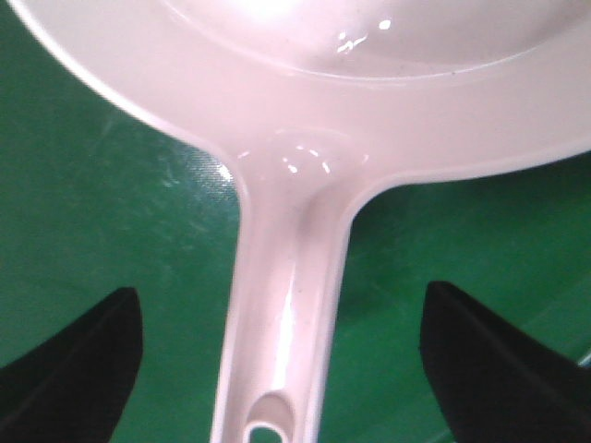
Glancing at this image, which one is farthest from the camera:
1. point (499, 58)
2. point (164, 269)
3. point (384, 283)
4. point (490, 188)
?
point (164, 269)

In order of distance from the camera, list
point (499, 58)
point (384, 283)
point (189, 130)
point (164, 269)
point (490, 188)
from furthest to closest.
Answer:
point (164, 269), point (384, 283), point (490, 188), point (499, 58), point (189, 130)

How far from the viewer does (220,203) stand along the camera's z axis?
7.89 inches

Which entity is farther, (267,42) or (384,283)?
(384,283)

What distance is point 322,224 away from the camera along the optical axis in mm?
111

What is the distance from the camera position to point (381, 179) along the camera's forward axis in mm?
107

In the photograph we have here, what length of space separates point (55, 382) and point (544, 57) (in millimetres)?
149

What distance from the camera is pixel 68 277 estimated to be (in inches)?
9.38

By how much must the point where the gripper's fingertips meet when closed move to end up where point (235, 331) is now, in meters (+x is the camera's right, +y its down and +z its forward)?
(-0.013, 0.005, 0.004)

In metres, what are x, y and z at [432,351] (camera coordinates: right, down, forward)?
(0.038, 0.038, 0.115)

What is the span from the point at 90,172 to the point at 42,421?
0.154 meters

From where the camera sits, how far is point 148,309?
0.768 feet

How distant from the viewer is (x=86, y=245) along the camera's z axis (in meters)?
0.227

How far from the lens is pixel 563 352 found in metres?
0.194

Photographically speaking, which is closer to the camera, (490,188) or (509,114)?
(509,114)

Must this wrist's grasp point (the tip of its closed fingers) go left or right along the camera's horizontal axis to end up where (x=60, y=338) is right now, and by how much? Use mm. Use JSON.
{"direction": "left", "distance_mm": 42}

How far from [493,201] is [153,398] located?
21.0 centimetres

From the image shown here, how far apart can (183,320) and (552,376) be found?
18.5 cm

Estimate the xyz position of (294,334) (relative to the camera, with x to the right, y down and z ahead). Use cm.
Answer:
(0.3, 3.5, 11.8)

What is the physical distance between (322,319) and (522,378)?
49mm

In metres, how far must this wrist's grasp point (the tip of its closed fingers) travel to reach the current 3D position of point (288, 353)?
0.010

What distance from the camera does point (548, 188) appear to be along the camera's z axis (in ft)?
0.551

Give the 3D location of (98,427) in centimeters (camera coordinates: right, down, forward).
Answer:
(-3.7, 4.6, 9.4)

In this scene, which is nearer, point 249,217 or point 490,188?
point 249,217

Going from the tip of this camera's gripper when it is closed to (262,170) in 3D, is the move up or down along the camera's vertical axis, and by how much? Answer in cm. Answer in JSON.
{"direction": "up", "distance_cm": 3.8}

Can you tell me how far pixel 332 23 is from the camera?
15.6 cm

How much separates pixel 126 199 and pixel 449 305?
0.154 meters
